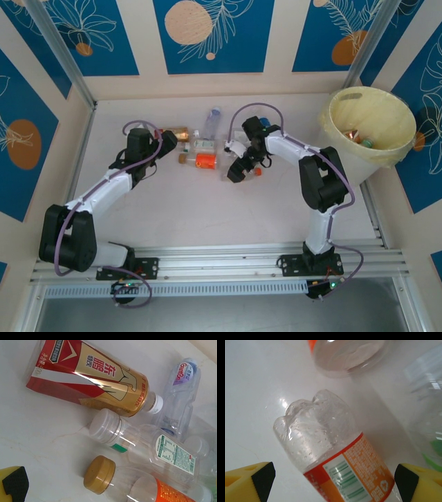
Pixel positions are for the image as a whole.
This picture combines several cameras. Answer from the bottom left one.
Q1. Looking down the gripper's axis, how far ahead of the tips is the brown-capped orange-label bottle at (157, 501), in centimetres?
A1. 7.5 centimetres

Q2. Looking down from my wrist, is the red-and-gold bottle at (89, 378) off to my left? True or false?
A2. true

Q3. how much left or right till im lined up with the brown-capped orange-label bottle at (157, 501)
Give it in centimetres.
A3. right: 4.2 centimetres

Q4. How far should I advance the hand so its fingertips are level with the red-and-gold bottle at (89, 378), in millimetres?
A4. 124 millimetres

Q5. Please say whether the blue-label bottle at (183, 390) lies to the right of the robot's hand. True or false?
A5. true

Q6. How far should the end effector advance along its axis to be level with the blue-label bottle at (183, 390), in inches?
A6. 8.9 inches

